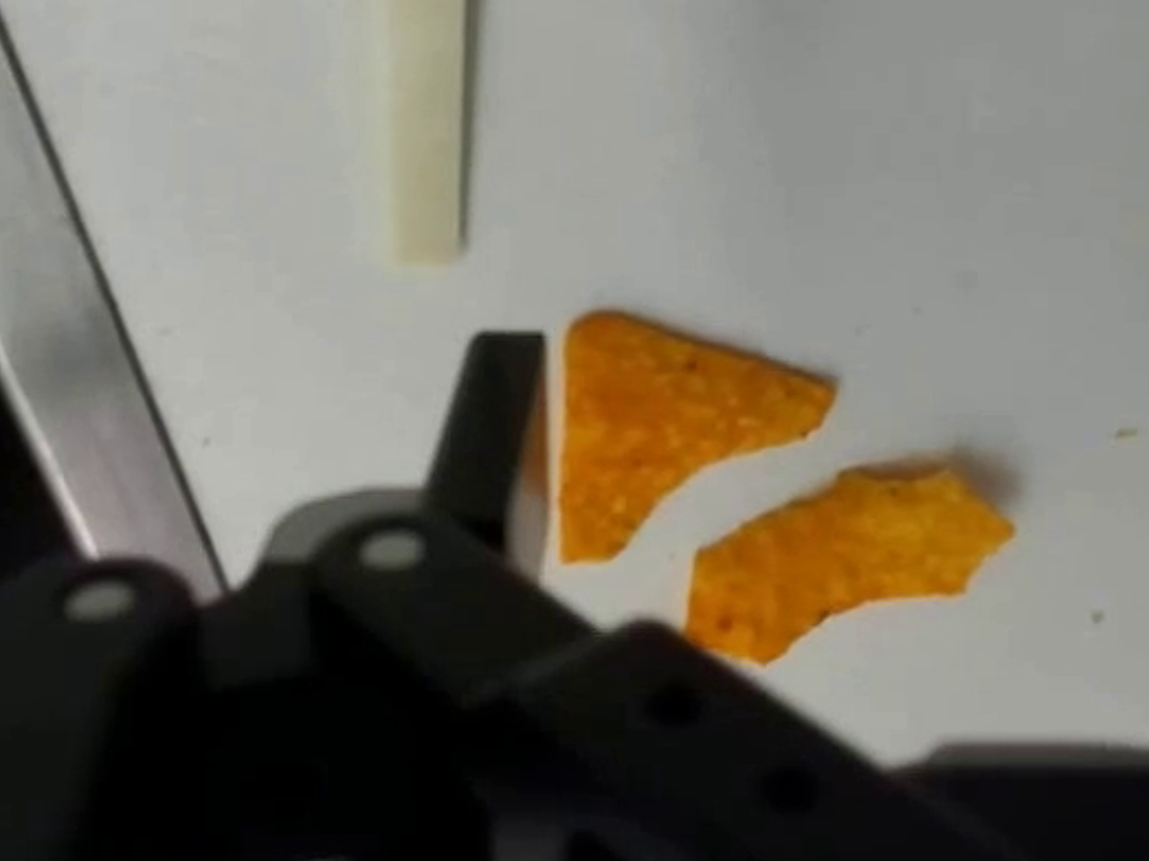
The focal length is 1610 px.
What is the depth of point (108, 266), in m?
0.218
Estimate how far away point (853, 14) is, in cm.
22.3
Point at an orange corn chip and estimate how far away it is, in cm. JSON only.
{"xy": [890, 534], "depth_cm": 27.2}
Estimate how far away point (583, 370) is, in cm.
24.1
